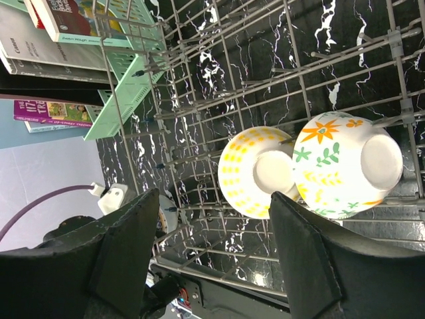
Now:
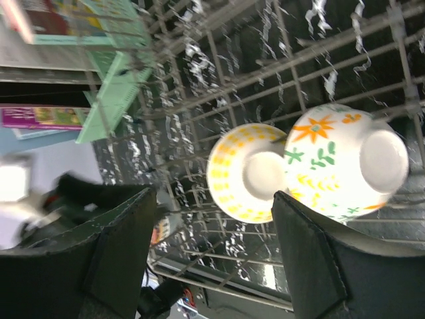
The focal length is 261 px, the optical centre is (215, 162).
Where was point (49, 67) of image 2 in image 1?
[68, 64]
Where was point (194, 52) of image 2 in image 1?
[207, 59]
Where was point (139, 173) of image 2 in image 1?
[143, 172]
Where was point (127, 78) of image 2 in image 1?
[140, 80]
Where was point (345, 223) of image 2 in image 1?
[341, 223]
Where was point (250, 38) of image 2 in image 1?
[261, 50]
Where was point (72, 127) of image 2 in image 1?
[82, 124]
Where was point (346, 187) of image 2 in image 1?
[348, 183]
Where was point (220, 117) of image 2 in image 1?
[228, 121]
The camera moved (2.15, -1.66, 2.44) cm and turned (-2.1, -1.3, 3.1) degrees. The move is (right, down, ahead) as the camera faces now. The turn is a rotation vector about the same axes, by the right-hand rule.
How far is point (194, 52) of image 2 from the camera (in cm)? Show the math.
In image 1: (207, 59)
Lens distortion: small
Without the rotation = (207, 59) rotated by (2.1, 1.3, -3.1) degrees = (207, 48)
Shift in x = 207 − 194 = 13 px
Pixels from centre = 207 − 215 = -8 px
Depth = (focal length × move right − pixels from centre × move ahead) ÷ shift = (261 × 2.15 − (-8) × 2.44) ÷ 13 = (561.15 − (-19.52)) ÷ 13 = 580.67 ÷ 13 = 44.7 cm
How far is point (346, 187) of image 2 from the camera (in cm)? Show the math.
In image 1: (348, 183)
Lens distortion: small
Without the rotation = (348, 183) rotated by (2.1, 1.3, -3.1) degrees = (356, 166)
Shift in y = 166 − 187 = -21 px
Pixels from centre = 166 − 162 = 4 px
Depth = (focal length × move down − pixels from centre × move ahead) ÷ shift = (261 × (-1.66) − 4 × 2.44) ÷ (-21) = (-433.26 − 9.76) ÷ (-21) = -443.02 ÷ (-21) = 21.1 cm
